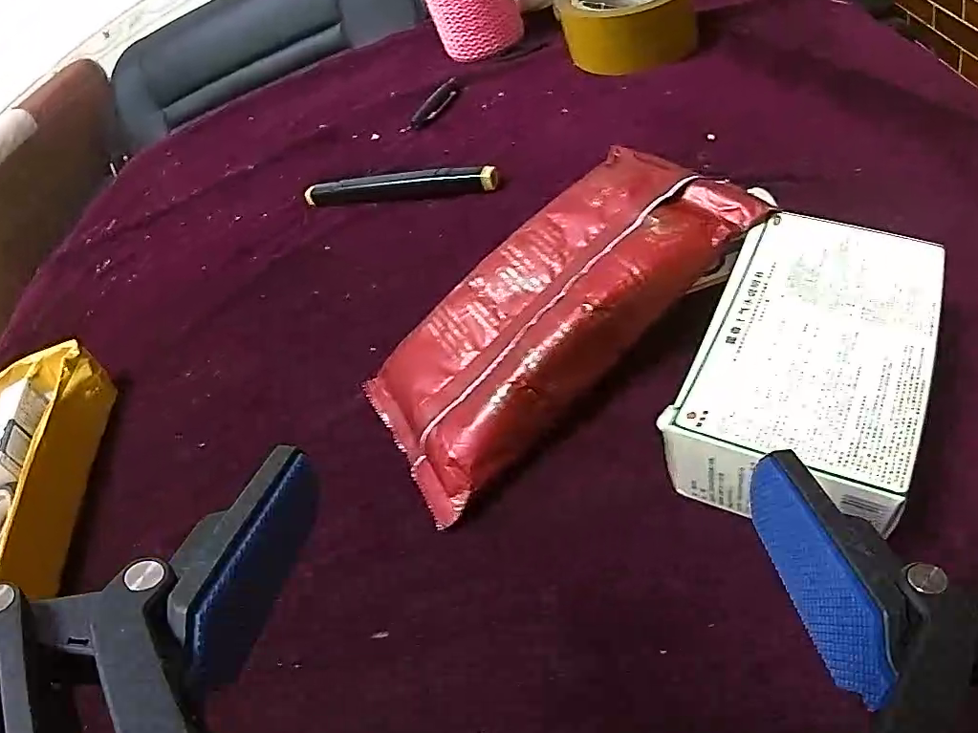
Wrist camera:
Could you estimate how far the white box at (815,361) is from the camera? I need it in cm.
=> 15.7 cm
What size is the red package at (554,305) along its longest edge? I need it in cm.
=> 15.8 cm
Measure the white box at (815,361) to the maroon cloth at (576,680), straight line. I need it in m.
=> 0.119 m
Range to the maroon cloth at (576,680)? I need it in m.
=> 0.147 m
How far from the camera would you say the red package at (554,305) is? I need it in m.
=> 0.211 m
